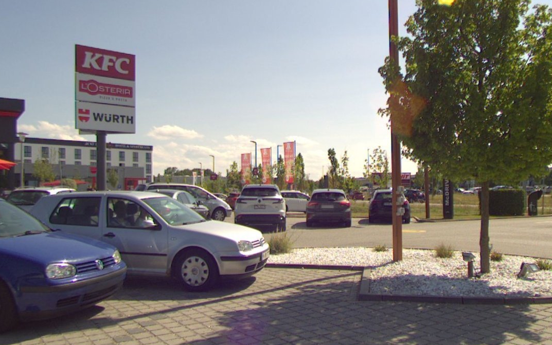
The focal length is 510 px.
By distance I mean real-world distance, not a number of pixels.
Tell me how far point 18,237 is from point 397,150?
21.7 feet

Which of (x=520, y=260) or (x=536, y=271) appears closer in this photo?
(x=536, y=271)

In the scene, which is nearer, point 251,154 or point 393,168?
point 393,168

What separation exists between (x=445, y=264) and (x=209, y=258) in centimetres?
431

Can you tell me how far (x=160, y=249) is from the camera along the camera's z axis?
24.4ft

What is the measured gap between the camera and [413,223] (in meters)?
20.8

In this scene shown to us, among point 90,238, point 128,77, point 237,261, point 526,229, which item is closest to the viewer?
point 90,238

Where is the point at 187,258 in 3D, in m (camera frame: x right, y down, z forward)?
(-1.26, 1.20, 7.32)

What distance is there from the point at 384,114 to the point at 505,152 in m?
1.99

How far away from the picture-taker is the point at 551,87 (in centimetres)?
680

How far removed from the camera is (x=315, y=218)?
19.6m

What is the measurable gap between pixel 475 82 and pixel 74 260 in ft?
20.5

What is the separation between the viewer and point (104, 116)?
67441 millimetres

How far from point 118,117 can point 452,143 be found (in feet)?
215

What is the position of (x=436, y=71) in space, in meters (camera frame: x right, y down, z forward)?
(2.39, -1.44, 7.59)

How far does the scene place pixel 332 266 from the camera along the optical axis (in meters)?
9.22

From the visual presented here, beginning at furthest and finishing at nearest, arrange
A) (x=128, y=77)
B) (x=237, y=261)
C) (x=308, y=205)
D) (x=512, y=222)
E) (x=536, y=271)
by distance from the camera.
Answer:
(x=128, y=77), (x=512, y=222), (x=308, y=205), (x=536, y=271), (x=237, y=261)

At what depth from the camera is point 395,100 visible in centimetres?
880

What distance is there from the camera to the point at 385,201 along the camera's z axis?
2123cm

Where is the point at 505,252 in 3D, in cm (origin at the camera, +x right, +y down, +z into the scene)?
(482, 162, 1063)

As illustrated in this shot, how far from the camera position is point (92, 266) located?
5.85 metres

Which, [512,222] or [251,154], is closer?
[512,222]

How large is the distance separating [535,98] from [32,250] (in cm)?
662
